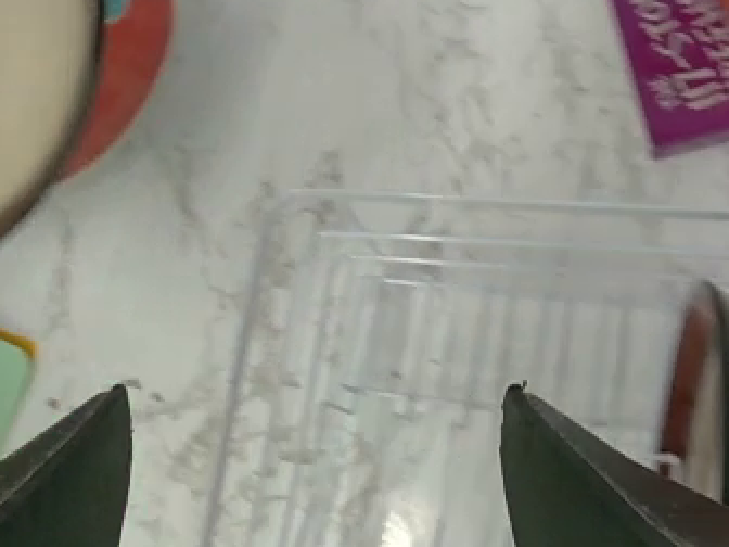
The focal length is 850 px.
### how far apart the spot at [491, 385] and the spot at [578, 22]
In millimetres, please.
216 millimetres

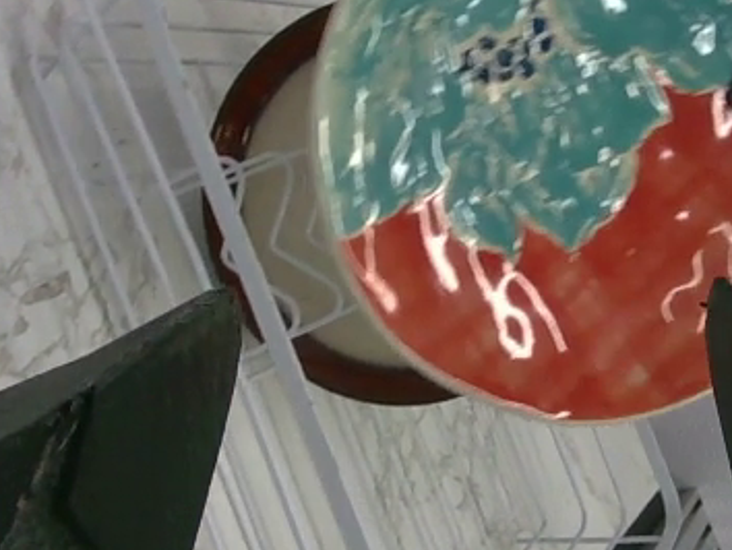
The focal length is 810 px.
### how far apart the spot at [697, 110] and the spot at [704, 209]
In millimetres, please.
38 millimetres

